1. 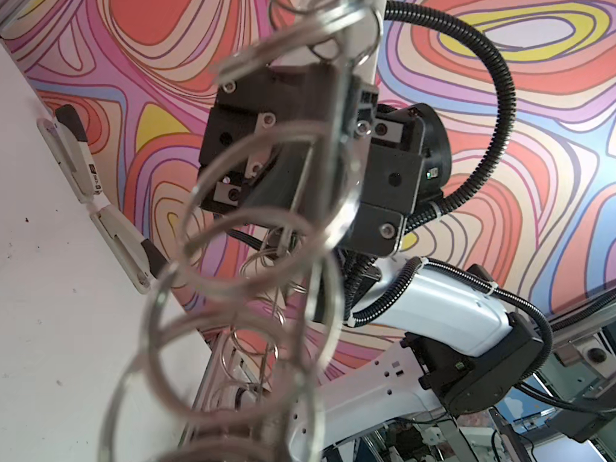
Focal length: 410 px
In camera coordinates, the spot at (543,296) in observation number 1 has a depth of 815 millimetres.
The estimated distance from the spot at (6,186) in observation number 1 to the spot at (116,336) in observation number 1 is 247 millimetres.
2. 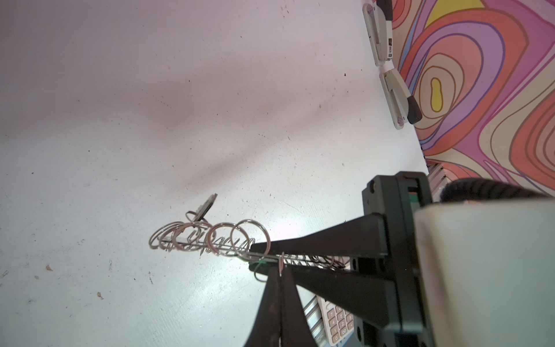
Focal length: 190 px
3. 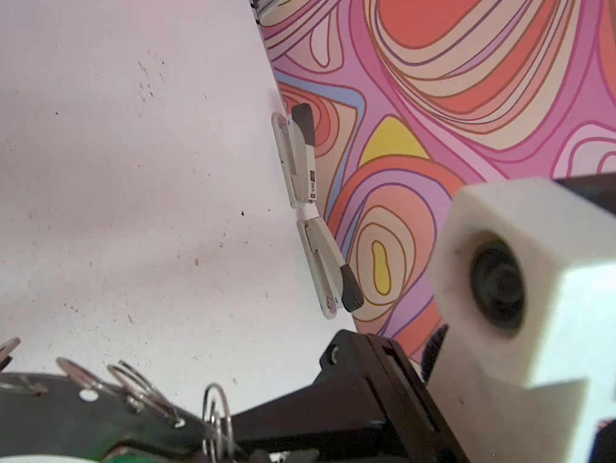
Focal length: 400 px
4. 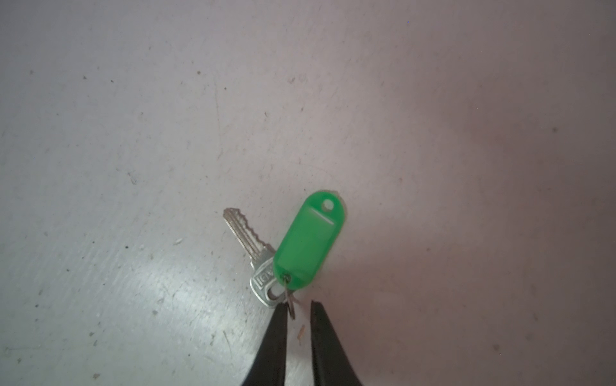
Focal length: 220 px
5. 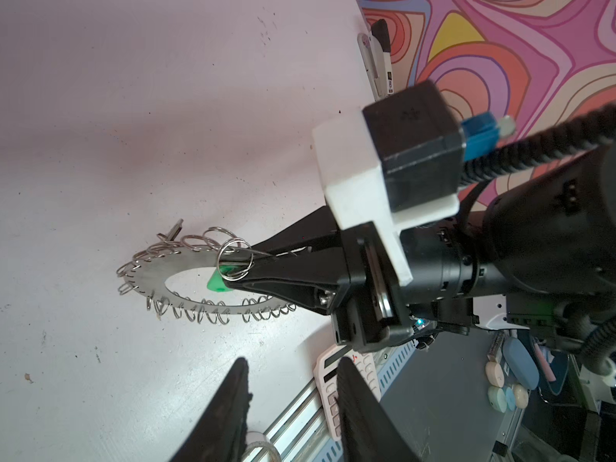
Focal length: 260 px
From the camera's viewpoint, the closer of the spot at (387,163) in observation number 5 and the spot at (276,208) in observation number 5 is the spot at (387,163) in observation number 5.
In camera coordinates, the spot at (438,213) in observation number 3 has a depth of 709 millimetres.
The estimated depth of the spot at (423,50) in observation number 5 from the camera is 637 millimetres.
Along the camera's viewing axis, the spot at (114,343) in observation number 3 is 340 millimetres out.
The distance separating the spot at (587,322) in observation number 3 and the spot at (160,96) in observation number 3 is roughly 489 millimetres.
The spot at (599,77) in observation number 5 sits 472 millimetres from the camera.
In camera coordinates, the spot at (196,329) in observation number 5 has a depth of 338 millimetres.
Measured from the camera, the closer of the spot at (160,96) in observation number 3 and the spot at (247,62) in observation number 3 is the spot at (160,96) in observation number 3.
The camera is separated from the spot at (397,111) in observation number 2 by 535 millimetres.
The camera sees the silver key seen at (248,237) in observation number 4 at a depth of 117 millimetres.
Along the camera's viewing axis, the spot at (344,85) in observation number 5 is 557 millimetres out.
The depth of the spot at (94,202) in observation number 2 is 256 millimetres.
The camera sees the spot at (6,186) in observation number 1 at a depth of 476 millimetres.
